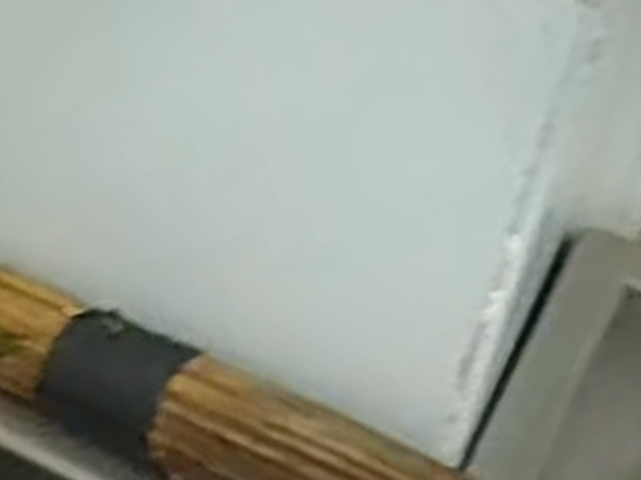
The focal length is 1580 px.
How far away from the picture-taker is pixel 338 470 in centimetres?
49.8

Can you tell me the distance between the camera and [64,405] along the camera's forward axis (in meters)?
0.55

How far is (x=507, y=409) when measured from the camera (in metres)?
0.61

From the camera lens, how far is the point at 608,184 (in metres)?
0.69

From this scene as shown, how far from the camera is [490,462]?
60.0 cm

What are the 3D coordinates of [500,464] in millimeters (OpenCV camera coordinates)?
(67, 85, 601)

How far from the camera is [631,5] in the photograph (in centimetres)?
63.8

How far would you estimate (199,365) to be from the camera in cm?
53.4

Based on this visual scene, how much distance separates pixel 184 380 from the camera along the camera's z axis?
0.52 m

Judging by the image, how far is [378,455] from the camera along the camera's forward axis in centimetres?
50.3
